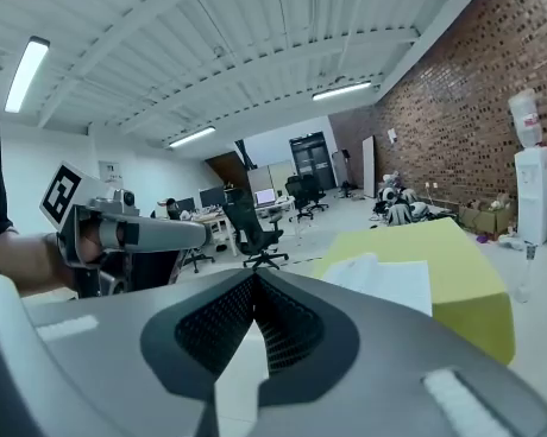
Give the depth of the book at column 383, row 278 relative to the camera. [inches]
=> 20.4 in
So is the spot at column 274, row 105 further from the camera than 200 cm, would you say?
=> yes
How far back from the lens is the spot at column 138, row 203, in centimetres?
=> 307.5 cm
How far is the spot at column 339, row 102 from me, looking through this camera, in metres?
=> 3.709 m
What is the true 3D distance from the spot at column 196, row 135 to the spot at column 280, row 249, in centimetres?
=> 281.1 cm
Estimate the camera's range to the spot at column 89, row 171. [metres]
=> 2.076 m
